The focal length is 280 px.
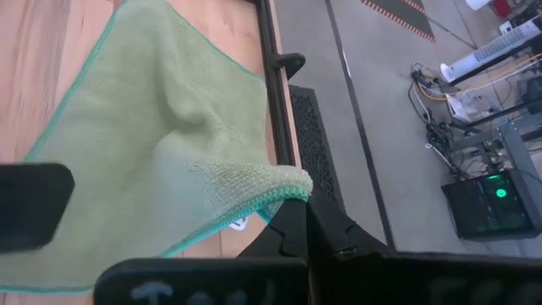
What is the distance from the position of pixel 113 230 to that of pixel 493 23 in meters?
7.065

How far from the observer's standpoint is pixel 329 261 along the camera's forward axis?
0.226 feet

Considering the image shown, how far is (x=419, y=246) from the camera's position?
6.269ft

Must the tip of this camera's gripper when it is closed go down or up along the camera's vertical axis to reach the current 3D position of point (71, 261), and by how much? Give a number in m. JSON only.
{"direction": "down", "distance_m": 0.079}

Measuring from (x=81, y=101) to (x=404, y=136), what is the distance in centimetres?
240.3

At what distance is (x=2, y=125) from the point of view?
254 mm

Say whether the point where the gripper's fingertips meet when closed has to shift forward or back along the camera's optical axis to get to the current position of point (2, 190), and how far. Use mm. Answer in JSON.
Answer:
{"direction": "forward", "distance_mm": 57}

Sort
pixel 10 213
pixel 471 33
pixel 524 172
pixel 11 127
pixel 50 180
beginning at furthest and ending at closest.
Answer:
pixel 471 33 > pixel 524 172 > pixel 11 127 > pixel 50 180 > pixel 10 213

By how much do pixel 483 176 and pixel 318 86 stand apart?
1.485m

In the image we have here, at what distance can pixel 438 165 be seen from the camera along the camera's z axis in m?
2.445

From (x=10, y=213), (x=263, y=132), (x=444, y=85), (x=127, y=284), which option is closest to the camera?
(x=127, y=284)

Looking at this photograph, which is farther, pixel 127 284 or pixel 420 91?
pixel 420 91

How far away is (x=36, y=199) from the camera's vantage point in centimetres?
17.5

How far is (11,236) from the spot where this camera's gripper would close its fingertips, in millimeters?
179

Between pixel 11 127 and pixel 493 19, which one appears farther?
pixel 493 19

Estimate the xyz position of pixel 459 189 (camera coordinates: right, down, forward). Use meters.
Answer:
(1.542, 0.291, 2.241)

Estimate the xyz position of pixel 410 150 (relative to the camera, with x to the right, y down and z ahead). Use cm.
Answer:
(115.4, -3.0, 228.3)

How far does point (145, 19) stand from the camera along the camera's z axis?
1.227 ft

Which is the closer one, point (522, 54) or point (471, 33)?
point (522, 54)

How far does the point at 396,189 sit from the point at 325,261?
2135 millimetres

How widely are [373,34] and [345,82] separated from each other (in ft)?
3.070

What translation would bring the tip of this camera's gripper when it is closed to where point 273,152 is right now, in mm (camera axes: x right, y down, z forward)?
(-8, -20, 306)

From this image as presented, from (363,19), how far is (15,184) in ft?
9.996

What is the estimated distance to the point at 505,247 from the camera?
2.214 m

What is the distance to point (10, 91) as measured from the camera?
265 mm

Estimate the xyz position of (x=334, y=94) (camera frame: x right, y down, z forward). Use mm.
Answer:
(460, -435, 2007)

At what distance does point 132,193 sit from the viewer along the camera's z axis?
0.946 feet
